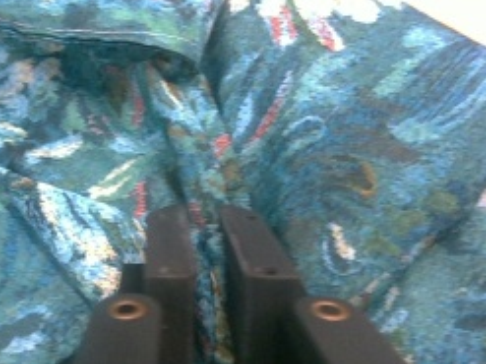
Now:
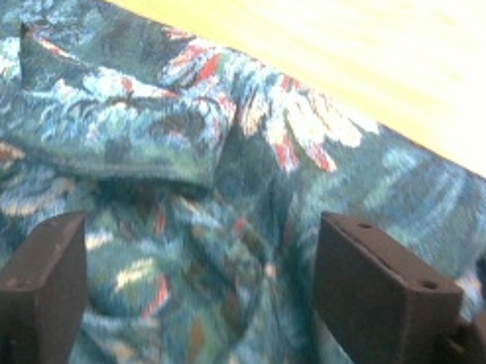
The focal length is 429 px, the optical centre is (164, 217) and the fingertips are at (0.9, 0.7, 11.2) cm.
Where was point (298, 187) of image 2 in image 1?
[293, 66]
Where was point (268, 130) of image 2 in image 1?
[263, 2]
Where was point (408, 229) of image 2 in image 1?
[428, 123]
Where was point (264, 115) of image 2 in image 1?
out of view
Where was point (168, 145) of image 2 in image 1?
[145, 8]
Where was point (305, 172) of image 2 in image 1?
[305, 47]
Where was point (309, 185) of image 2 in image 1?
[308, 64]
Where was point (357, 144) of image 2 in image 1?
[372, 20]
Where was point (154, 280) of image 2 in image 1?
[132, 190]
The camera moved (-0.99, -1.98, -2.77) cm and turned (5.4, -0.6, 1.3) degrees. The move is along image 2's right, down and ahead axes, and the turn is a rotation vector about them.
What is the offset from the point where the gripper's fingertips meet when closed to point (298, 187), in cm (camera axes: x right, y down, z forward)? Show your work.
Same point in image 1: (293, 66)
Lens distortion: small
Corrected for the turn = (293, 66) rotated by (-5.4, 0.6, -1.3) degrees = (291, 107)
Disparity in y = 107 - 187 = -80 px
Pixels from centre = 107 - 217 = -110 px
Depth = (focal length · move down - pixels from centre · move ahead) / disparity = (429 · (-1.98) - (-110) · (-2.77)) / (-80) = (-849.42 - 304.7) / (-80) = -1154.12 / (-80) = 14.4 cm
Right of the camera = (x - centre x) · depth / focal length = (298 - 164) · 14.4 / 429 = 4.5 cm
Down from the camera = (y - centre y) · depth / focal length = (187 - 217) · 14.4 / 429 = -1.0 cm
Offset = (right, down, depth) - fingertips = (4.5, -1.0, 14.4) - (0.9, 0.7, 11.2) = (3.6, -1.7, 3.2) cm
Would closing now pinch that exact spot? no
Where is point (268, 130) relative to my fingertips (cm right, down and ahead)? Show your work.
Same point in image 1: (263, 2)
Lens distortion: small
Corrected for the turn = (263, 2) rotated by (-5.4, 0.6, -1.3) degrees = (259, 48)
Disparity in y = 48 - 130 = -82 px
Pixels from centre = 48 - 217 = -169 px
Depth = (focal length · move down - pixels from centre · move ahead) / disparity = (429 · (-1.98) - (-169) · (-2.77)) / (-82) = (-849.42 - 468.13) / (-82) = -1317.55 / (-82) = 16.1 cm
Right of the camera = (x - centre x) · depth / focal length = (268 - 164) · 16.1 / 429 = 3.9 cm
Down from the camera = (y - centre y) · depth / focal length = (130 - 217) · 16.1 / 429 = -3.3 cm
Offset = (right, down, depth) - fingertips = (3.9, -3.3, 16.1) - (0.9, 0.7, 11.2) = (3.0, -4.0, 4.9) cm
Would closing now pinch that exact spot? no
